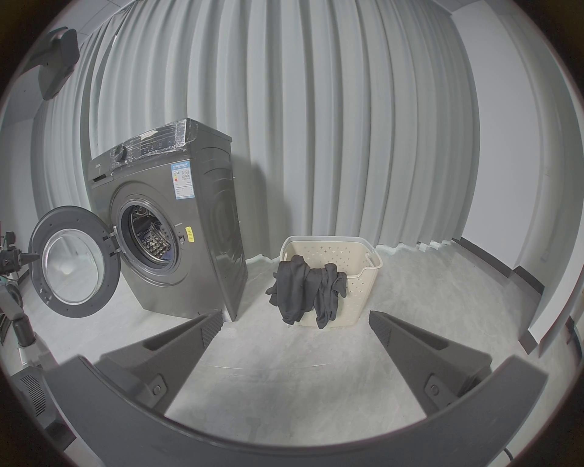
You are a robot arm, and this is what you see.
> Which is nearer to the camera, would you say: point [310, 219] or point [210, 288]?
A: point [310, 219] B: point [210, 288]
B
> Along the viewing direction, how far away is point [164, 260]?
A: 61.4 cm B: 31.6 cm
A
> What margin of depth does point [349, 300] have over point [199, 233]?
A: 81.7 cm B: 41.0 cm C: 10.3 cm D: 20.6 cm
C
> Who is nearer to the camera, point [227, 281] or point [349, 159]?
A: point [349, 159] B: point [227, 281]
B
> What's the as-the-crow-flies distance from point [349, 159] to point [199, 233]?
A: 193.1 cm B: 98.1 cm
B
